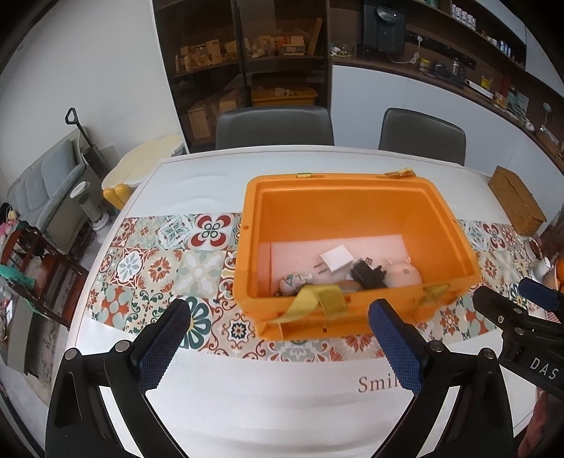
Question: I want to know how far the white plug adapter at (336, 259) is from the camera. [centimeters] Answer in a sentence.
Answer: Seen from the camera, the white plug adapter at (336, 259) lies at a depth of 33.5cm.

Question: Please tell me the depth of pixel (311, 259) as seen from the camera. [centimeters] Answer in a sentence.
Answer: The distance between the lens and pixel (311, 259) is 36.7cm.

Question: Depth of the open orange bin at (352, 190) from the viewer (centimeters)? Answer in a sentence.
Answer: The open orange bin at (352, 190) is at a depth of 29.8cm.

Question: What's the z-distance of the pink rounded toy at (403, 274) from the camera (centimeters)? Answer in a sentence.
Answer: The distance between the lens and the pink rounded toy at (403, 274) is 29.5cm.

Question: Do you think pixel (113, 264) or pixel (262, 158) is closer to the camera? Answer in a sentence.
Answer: Of pixel (113, 264) and pixel (262, 158), the camera is closer to pixel (113, 264).

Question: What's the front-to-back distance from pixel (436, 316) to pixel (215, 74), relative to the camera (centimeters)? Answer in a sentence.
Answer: Relative to pixel (436, 316), pixel (215, 74) is further back by 71.9cm.

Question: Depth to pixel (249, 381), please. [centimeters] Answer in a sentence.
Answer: The distance from the camera to pixel (249, 381) is 26.1cm.

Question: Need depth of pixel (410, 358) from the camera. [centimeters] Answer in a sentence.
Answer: The distance from the camera to pixel (410, 358) is 6.4cm.

